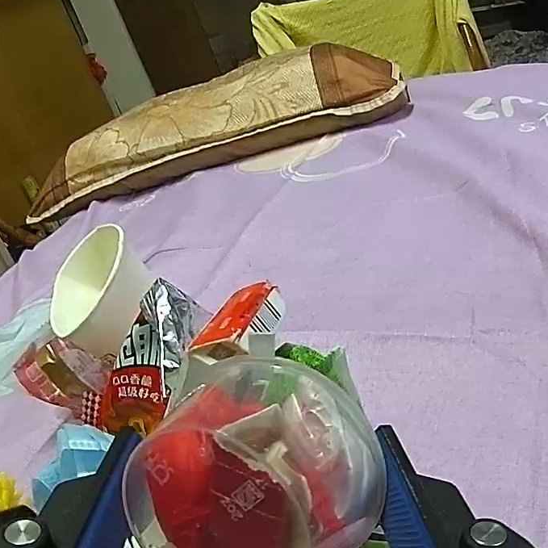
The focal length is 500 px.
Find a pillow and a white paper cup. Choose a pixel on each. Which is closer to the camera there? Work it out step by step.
Pillow: pixel (303, 94), depth ≈ 60.5 cm
White paper cup: pixel (96, 261), depth ≈ 27.5 cm
Comparison: 27.5 < 60.5
Closer to the camera: white paper cup
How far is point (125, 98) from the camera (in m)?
2.531
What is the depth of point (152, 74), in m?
2.398
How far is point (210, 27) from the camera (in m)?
2.203
